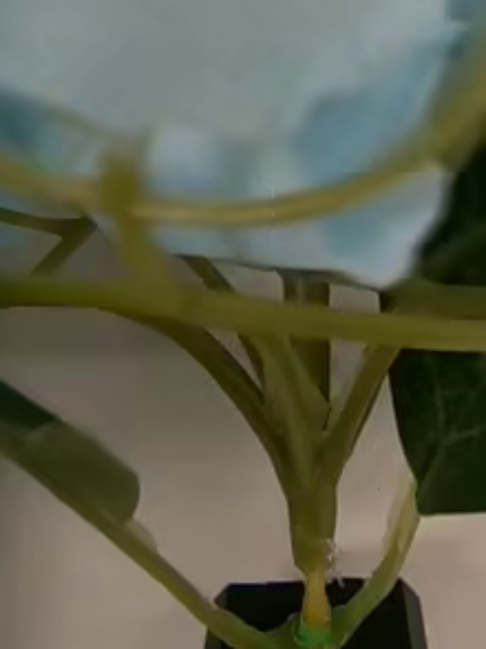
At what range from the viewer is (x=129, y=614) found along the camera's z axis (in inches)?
4.71

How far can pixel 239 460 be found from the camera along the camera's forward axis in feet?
0.35

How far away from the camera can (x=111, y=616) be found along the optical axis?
0.12m

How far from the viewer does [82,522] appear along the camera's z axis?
117 millimetres

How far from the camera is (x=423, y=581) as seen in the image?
0.11 meters

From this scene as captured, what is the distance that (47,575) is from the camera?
0.12 metres

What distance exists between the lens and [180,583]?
0.385 feet

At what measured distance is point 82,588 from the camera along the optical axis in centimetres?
11.9

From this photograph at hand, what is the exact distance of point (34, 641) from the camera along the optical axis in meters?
0.12

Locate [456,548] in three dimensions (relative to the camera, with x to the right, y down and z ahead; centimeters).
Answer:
(2.7, 2.7, 11.2)
